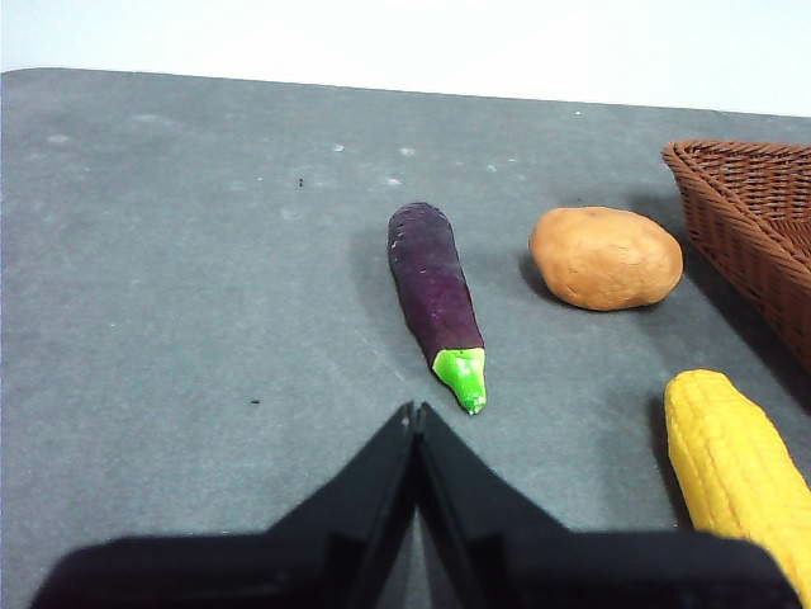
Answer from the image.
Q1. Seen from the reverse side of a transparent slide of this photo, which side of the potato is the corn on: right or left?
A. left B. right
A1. A

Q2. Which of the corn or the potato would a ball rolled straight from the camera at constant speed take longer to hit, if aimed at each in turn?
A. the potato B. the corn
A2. A

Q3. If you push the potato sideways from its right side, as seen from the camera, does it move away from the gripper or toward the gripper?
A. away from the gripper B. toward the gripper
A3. B

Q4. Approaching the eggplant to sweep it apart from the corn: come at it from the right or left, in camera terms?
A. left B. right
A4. B

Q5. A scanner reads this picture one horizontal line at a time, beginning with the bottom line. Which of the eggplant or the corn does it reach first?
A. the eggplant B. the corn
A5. B

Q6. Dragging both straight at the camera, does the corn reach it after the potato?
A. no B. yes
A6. A

